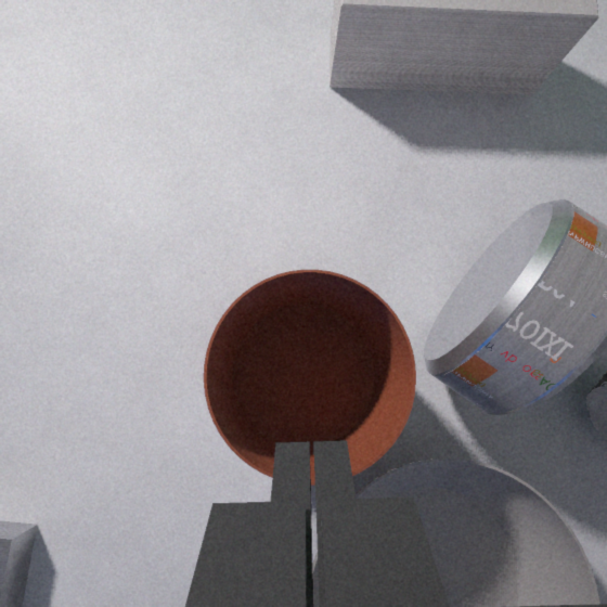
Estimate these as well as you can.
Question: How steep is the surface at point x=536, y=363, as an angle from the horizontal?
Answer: Around 39 deg.

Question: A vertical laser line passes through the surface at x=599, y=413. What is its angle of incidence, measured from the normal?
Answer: Around 90 deg.

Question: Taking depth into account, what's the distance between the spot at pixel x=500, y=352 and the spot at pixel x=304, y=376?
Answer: Around 9.2cm.

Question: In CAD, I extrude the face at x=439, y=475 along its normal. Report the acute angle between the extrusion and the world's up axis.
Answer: Around 54 deg.

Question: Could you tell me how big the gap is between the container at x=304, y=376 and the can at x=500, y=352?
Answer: Around 1.5cm.

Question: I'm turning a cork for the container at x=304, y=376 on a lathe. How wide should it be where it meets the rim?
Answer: Around 6.8cm.

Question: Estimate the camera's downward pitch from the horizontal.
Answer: Around 81 deg.

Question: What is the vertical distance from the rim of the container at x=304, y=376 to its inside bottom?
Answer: Around 6.6cm.

